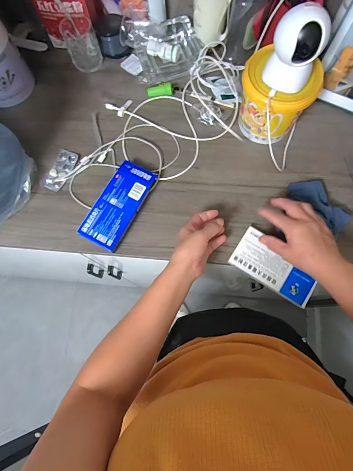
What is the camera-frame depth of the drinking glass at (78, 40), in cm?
62.0
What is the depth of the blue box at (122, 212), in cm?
53.2
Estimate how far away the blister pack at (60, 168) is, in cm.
57.4
